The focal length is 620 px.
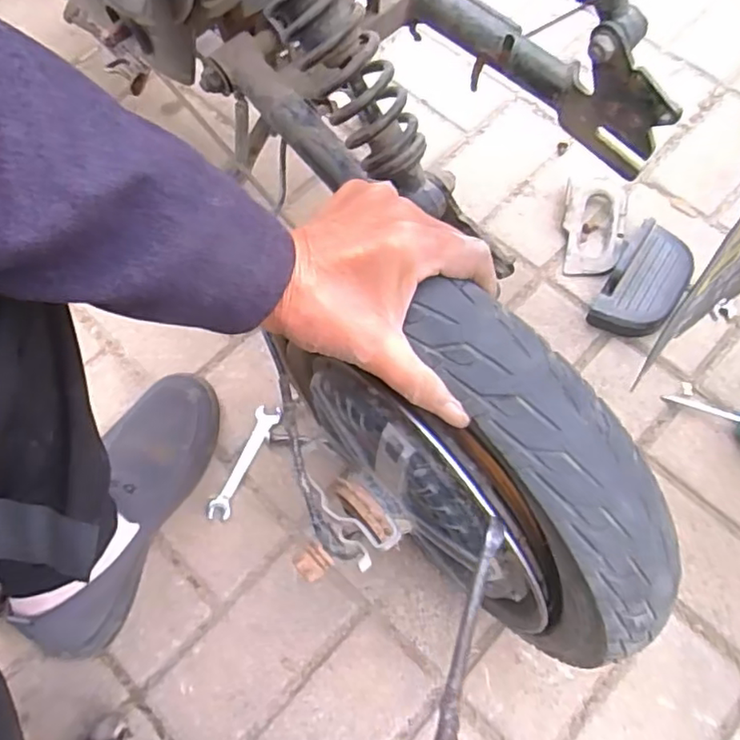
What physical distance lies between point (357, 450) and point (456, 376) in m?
0.16

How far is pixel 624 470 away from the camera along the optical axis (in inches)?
12.10

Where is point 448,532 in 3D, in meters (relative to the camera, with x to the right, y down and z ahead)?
(0.050, 0.102, 0.390)

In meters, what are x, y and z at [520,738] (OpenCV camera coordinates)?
(0.134, 0.327, 0.551)

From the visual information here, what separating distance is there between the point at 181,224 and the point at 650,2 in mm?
999

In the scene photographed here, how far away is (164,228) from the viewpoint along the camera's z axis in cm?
27.2

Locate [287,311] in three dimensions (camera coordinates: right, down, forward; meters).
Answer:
(-0.041, -0.030, 0.312)

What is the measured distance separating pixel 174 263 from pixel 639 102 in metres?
0.37

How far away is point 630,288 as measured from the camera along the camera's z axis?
0.70m

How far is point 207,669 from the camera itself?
0.58 meters

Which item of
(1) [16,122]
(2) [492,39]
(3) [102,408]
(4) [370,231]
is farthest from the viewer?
(3) [102,408]

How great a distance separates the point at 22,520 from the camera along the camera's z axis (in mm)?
307

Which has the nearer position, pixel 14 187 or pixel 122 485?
pixel 14 187

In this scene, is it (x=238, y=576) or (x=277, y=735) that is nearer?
(x=277, y=735)

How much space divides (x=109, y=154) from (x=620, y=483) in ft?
0.91

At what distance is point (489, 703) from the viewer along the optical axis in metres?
0.56

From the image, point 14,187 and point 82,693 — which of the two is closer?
point 14,187

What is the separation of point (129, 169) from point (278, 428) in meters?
0.43

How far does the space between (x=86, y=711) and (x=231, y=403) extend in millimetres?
319

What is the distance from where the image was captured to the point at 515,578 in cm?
40.4

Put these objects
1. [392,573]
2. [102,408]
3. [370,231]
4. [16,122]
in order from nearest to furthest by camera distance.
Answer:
[16,122] < [370,231] < [392,573] < [102,408]

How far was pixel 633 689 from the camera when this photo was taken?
0.56m

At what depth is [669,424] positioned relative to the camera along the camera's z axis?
0.67m
